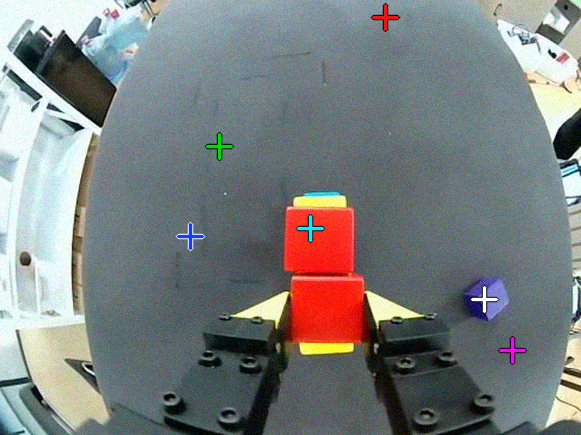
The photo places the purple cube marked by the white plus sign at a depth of 16.8cm.
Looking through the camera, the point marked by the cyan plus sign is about 10.9cm away.
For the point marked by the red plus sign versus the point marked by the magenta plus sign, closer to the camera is the point marked by the magenta plus sign.
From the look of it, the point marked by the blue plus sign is 24.8cm from the camera.
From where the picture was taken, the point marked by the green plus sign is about 26.2cm away.
